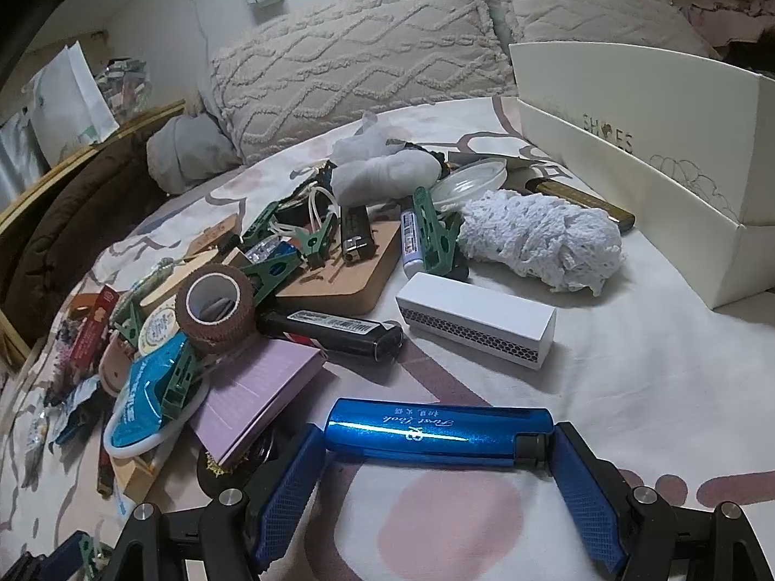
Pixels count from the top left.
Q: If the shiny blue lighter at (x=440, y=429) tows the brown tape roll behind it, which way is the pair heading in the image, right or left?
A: right
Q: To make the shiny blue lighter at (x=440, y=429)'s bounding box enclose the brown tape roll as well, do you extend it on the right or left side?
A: left
